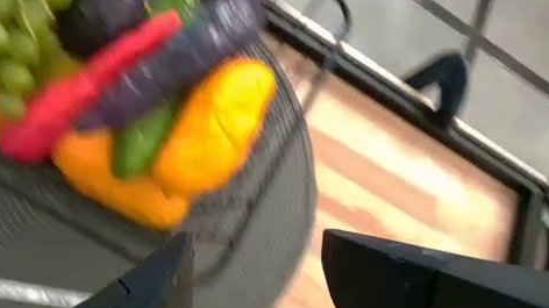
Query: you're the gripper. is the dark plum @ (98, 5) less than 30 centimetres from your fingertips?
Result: yes
